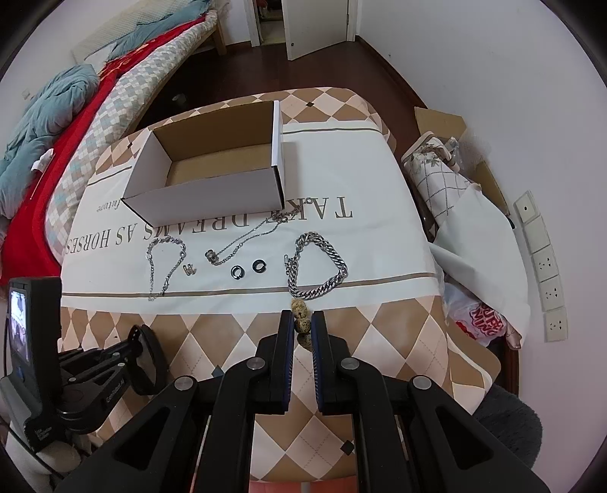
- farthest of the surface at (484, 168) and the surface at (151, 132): The surface at (484, 168)
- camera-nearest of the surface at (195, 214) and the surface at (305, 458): The surface at (305, 458)
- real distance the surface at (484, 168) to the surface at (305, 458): 91 cm
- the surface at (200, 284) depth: 23 cm
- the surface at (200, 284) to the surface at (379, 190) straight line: 23 cm
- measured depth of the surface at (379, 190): 26 cm
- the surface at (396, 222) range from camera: 25 cm
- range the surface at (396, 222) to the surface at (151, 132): 34 cm
